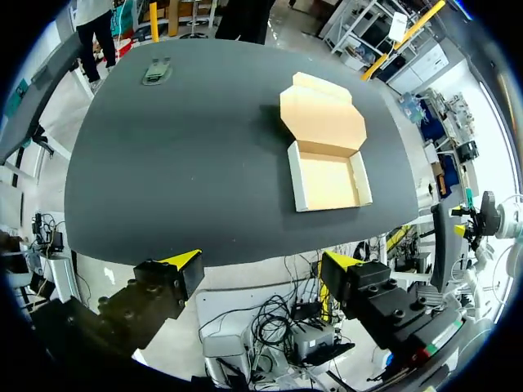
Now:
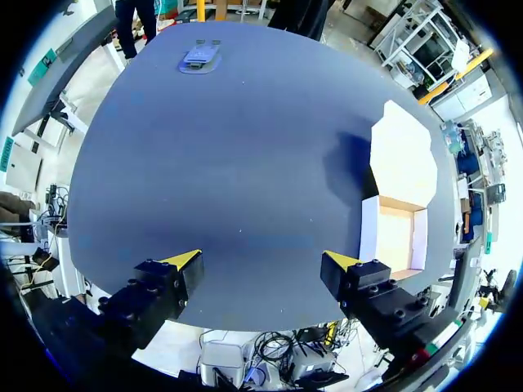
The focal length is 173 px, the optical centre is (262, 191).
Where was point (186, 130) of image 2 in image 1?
[152, 123]
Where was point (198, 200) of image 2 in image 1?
[163, 165]
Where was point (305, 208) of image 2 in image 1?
[238, 159]
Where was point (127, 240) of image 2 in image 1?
[115, 205]
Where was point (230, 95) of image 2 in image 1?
[180, 95]
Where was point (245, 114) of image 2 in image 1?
[190, 106]
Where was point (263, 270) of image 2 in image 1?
[213, 207]
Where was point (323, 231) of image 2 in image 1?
[255, 174]
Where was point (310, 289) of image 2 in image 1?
[255, 221]
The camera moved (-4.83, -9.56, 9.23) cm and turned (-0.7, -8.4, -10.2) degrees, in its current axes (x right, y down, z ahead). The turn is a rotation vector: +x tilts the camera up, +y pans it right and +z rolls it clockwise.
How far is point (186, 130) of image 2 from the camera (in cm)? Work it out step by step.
Same point in image 1: (152, 123)
Lens distortion: too large to triangulate
Estimated depth ~ 23.5 cm
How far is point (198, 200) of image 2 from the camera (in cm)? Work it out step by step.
Same point in image 1: (163, 165)
Lens distortion: too large to triangulate
Estimated depth ~ 22.1 cm
